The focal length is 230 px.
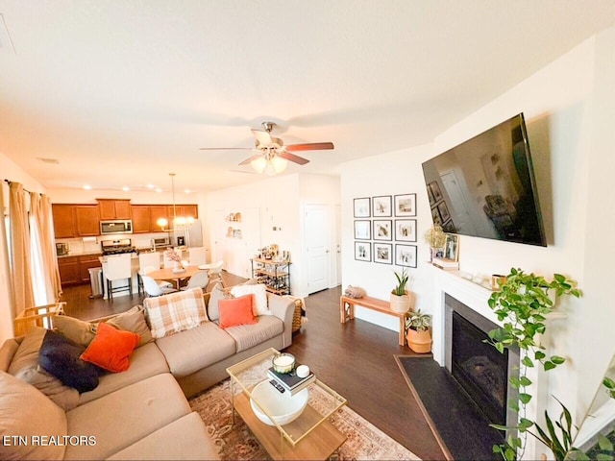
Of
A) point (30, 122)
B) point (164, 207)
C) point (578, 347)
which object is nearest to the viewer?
point (578, 347)

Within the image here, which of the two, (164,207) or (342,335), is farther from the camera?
(164,207)

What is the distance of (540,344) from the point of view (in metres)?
1.42

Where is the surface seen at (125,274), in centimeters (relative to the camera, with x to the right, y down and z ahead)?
(-392, 94, 504)

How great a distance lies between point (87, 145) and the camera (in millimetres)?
2732

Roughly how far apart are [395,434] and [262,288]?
2048 mm

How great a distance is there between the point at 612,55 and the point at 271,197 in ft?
16.2

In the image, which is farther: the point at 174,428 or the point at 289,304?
the point at 289,304

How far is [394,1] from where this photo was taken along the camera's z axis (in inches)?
39.9

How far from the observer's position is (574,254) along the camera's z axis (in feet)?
4.37

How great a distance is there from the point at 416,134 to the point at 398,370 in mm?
2639

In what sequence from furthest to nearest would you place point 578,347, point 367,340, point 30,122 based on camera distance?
point 367,340
point 30,122
point 578,347

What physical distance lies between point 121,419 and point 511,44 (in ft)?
10.7

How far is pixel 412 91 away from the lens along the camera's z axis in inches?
68.2

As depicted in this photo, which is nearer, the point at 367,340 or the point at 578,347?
the point at 578,347

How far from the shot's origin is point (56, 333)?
6.45 feet

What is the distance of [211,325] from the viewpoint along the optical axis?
281 cm

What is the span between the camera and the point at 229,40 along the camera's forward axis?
1202mm

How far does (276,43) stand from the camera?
4.04ft

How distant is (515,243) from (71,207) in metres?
9.10

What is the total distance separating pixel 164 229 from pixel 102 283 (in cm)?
266

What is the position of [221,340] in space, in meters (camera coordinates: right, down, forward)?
(-0.91, 1.16, 2.48)

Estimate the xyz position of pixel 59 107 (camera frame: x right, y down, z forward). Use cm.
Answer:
(-193, -96, 182)
